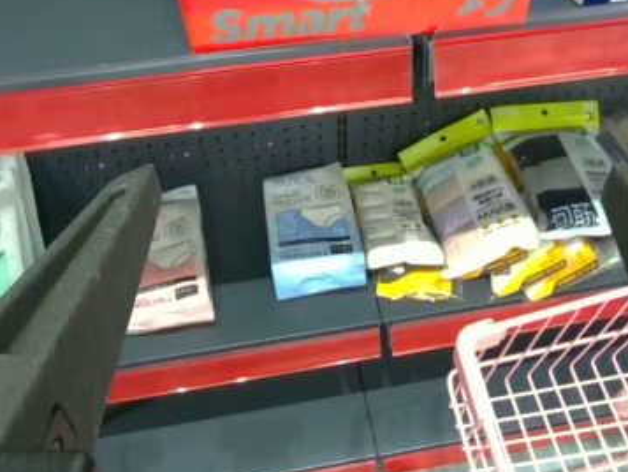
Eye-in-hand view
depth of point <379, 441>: 1.034 m
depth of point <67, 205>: 0.835 m
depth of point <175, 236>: 0.765 m
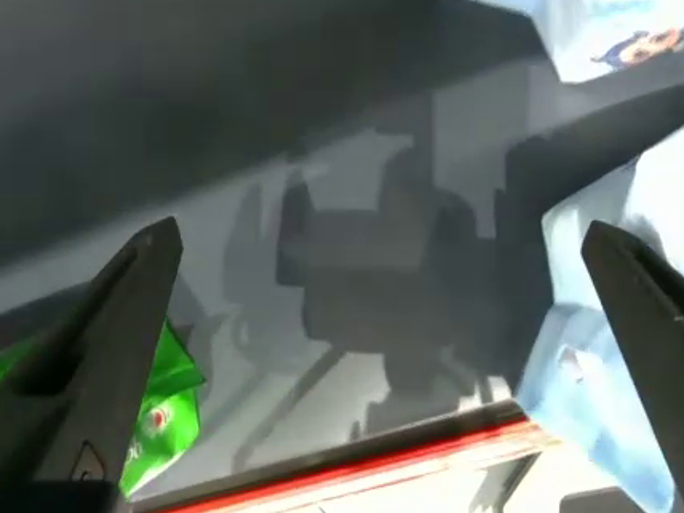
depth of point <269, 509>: 0.223 m
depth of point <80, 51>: 0.280 m
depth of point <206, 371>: 0.236 m
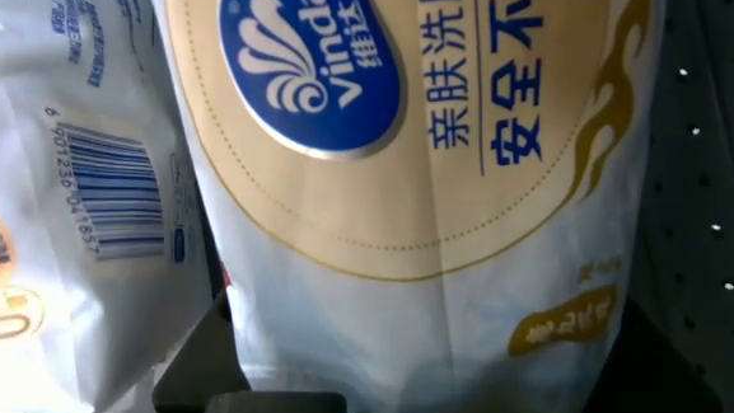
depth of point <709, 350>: 0.211 m
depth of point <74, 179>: 0.084 m
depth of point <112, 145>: 0.096 m
